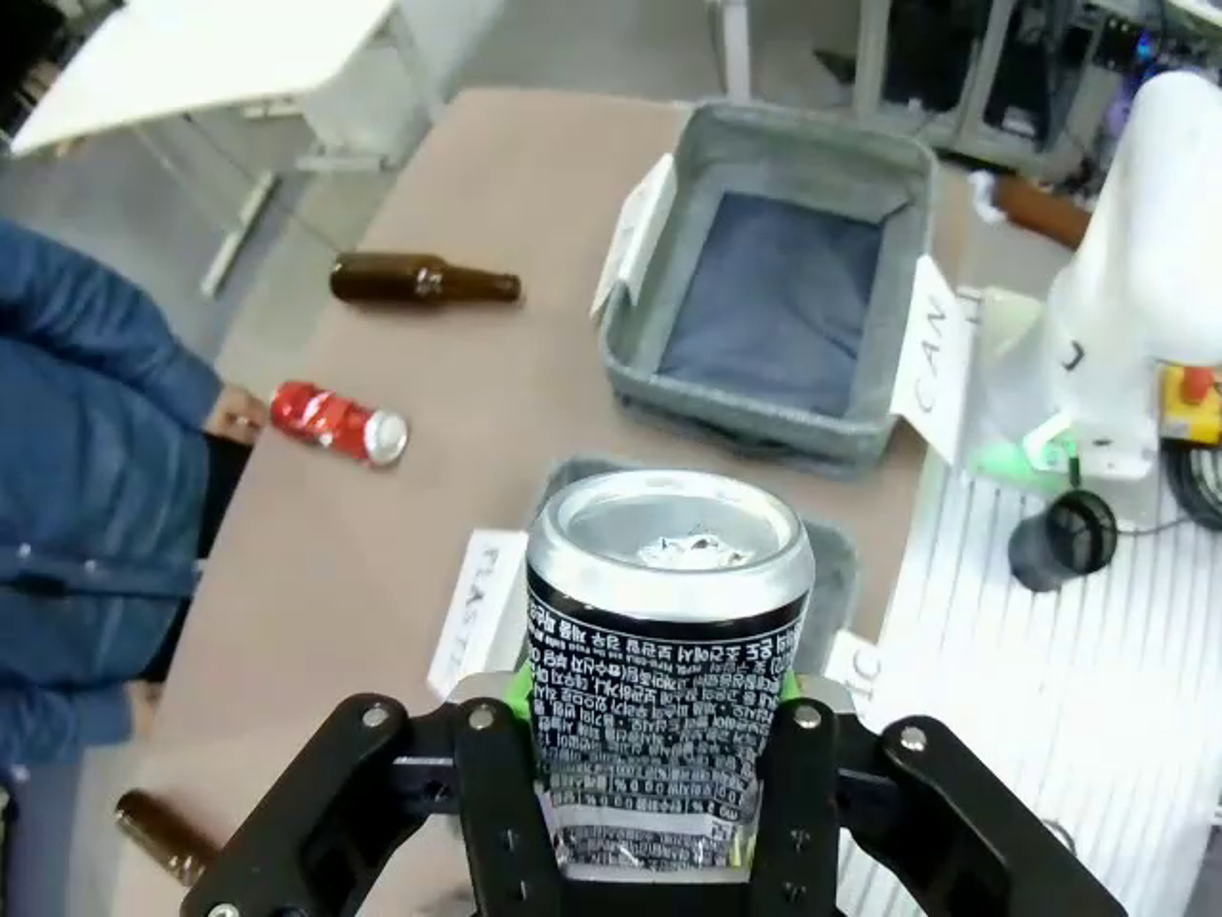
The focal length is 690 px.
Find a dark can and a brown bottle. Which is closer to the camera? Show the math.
Dark can: pixel (663, 669), depth: about 9.8 cm
Brown bottle: pixel (422, 279), depth: about 61.1 cm
Depths: 9.8 < 61.1
Closer: dark can
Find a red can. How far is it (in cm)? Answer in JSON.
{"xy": [337, 419], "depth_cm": 57.7}
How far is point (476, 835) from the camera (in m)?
0.084
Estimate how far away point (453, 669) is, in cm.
46.1
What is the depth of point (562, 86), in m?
1.963
